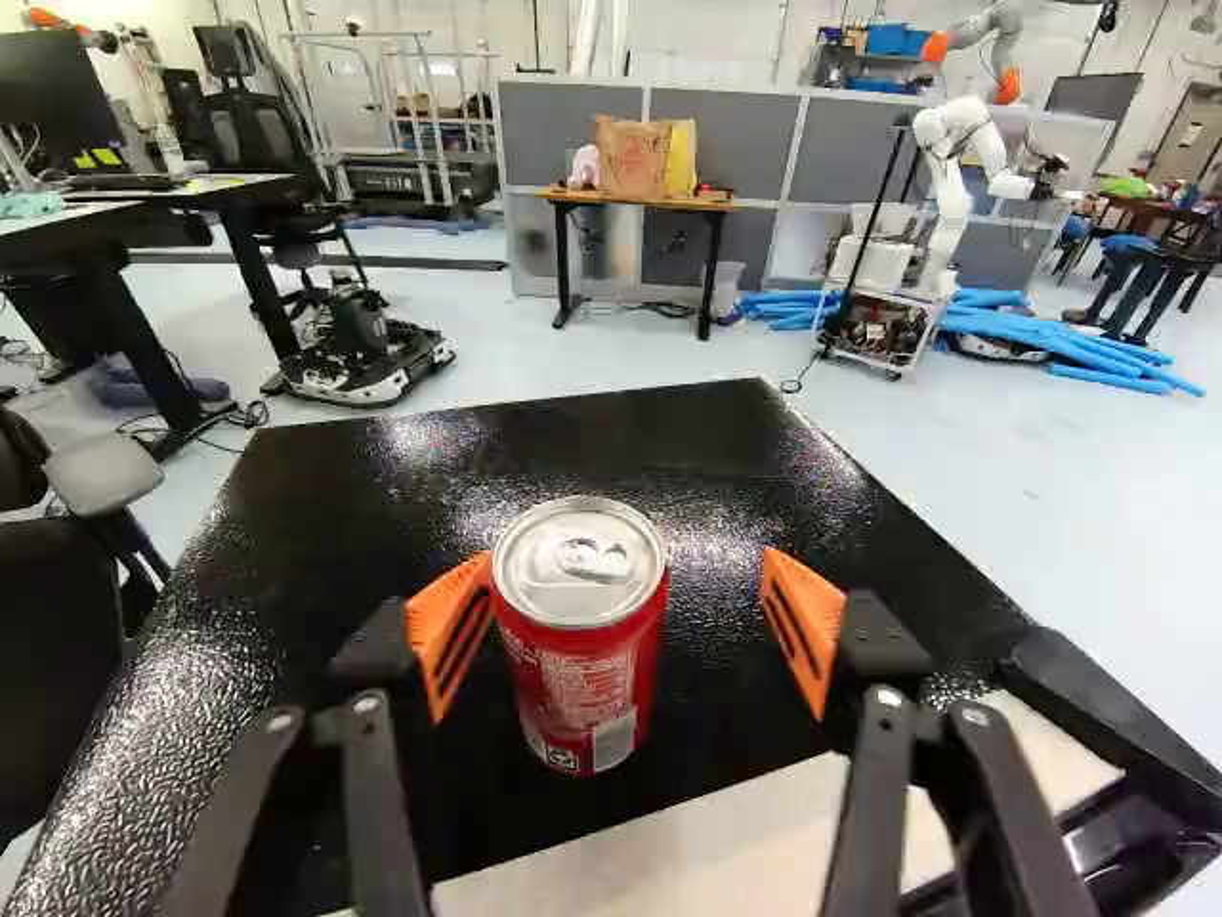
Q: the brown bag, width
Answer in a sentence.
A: For the brown bag, the width is 313 mm.
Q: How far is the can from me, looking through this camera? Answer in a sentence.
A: The camera sees the can at a depth of 140 mm.
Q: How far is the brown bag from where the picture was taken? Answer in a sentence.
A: Along the camera's viewing axis, the brown bag is 2129 mm out.
